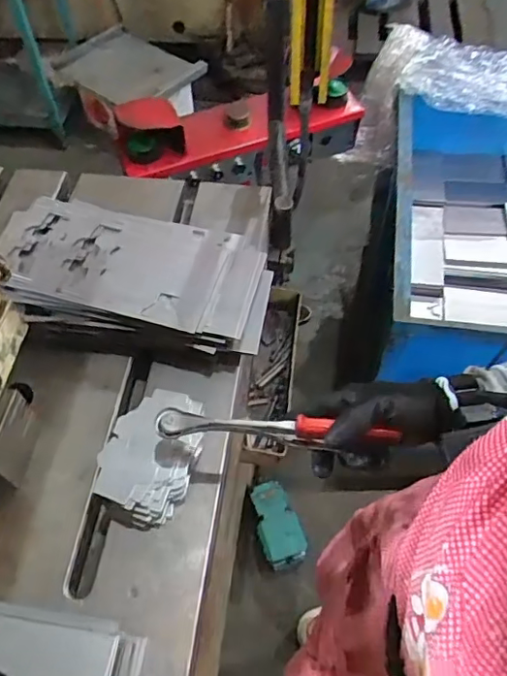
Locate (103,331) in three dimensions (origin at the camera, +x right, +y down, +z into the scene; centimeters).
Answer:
(-17.2, -0.8, 62.8)

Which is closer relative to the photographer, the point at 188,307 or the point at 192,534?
the point at 192,534

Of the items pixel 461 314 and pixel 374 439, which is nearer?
pixel 374 439

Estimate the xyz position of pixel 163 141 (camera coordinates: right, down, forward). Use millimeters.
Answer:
(-195, -425, 1184)

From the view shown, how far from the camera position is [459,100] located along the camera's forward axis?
1.520m

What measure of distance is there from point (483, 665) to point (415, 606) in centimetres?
12.7

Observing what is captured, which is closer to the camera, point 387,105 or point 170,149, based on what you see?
point 170,149

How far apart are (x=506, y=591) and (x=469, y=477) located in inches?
2.67

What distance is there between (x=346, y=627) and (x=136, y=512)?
0.734ft

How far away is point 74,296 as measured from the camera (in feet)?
2.038

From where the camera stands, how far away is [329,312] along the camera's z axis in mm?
1944

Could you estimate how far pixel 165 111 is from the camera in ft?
3.827

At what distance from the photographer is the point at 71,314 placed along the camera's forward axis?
625 millimetres

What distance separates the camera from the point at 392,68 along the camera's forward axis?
1542mm

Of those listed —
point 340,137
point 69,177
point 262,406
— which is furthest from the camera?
point 340,137

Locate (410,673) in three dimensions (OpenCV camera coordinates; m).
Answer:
(0.108, 0.231, 0.382)

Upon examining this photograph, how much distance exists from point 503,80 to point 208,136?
2.829 ft

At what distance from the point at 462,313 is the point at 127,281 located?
111.7 cm

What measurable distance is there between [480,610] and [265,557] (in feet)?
3.772

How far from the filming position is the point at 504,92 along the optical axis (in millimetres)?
1506

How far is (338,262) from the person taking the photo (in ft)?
6.807

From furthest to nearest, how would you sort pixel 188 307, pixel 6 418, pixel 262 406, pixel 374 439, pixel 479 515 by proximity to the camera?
pixel 262 406 > pixel 188 307 > pixel 6 418 > pixel 374 439 > pixel 479 515

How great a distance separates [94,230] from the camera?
673 mm
